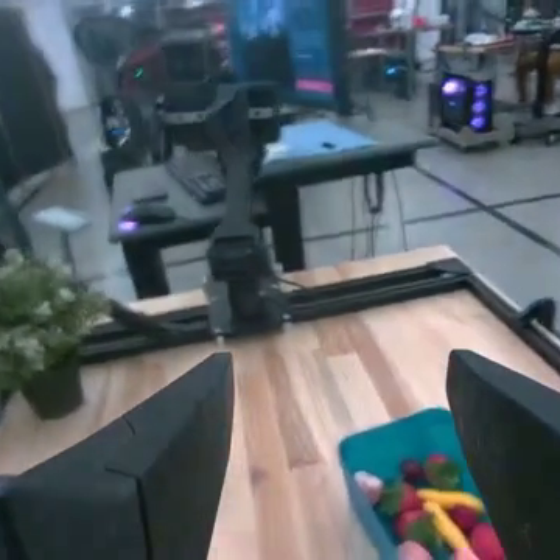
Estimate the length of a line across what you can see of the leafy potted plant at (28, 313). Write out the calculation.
Real size ≈ 15.8 cm
Opposite edges: (1, 391), (47, 262)
Apparent size = √((47 − 1)² + (391 − 262)²) = 137 px
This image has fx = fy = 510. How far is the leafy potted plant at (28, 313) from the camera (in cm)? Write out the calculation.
Distance from the camera = focal length × real size ÷ apparent size = 510 × 15.8 ÷ 137 = 58.8 cm
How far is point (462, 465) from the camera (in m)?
0.50
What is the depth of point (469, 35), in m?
5.02
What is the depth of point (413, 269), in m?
0.90
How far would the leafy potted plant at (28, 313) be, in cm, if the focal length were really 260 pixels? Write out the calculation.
Distance from the camera = focal length × real size ÷ apparent size = 260 × 15.8 ÷ 137 = 30.0 cm
